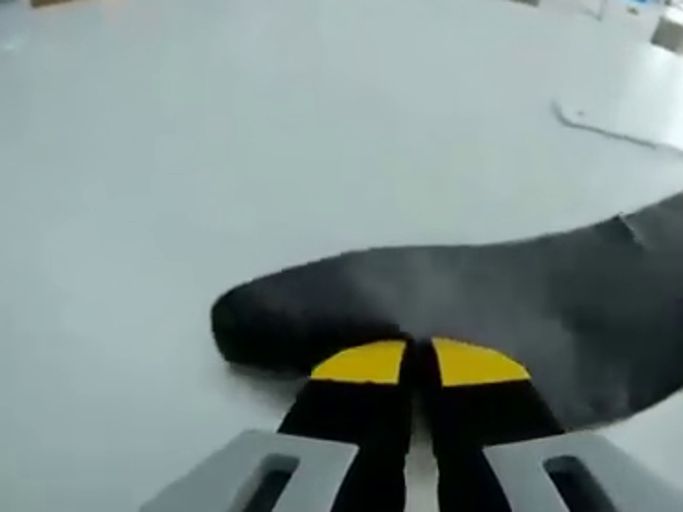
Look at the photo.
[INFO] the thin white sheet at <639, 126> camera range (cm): 35
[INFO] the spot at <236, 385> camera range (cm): 18
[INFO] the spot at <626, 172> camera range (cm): 29
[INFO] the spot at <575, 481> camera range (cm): 5
